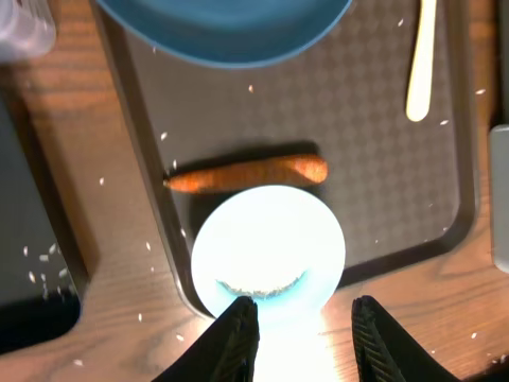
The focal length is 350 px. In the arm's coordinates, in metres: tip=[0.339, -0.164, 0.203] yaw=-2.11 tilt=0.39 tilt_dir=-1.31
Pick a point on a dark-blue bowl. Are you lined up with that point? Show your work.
Dark-blue bowl: at (225, 33)
Going straight down, the gripper lands at: (237, 199)
Offset right in the image ≈ -0.004 m
Offset up in the image ≈ 0.121 m
Image right, in the arm's axes = (cos(yaw), sin(yaw)) = (cos(-2.11), sin(-2.11)) = (-0.513, -0.858)
Image up, in the arm's axes = (-sin(yaw), cos(yaw)) = (0.858, -0.513)
Move = offset right · image right + offset up · image up = -0.004 · (-0.513, -0.858) + 0.121 · (0.858, -0.513) = (0.106, -0.059) m
Goal = tip + move = (0.339, -0.164) + (0.106, -0.059) = (0.445, -0.223) m
Distance to move = √(0.106² + (-0.059)²) = 0.121 m
Lined up (within 0.02 m)? 0.121 ≥ 0.02, so no
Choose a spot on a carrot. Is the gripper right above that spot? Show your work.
Carrot: at (293, 170)
Going straight down, the gripper lands at: (237, 199)
Offset right in the image ≈ 0.047 m
Offset up in the image ≈ 0.017 m
Image right, in the arm's axes = (cos(yaw), sin(yaw)) = (cos(-2.11), sin(-2.11)) = (-0.513, -0.858)
Image up, in the arm's axes = (-sin(yaw), cos(yaw)) = (0.858, -0.513)
Move = offset right · image right + offset up · image up = 0.047 · (-0.513, -0.858) + 0.017 · (0.858, -0.513) = (-0.010, -0.049) m
Goal = tip + move = (0.339, -0.164) + (-0.010, -0.049) = (0.329, -0.213) m
Distance to move = √((-0.010)² + (-0.049)²) = 0.050 m
Lined up (within 0.02 m)? 0.050 ≥ 0.02, so no
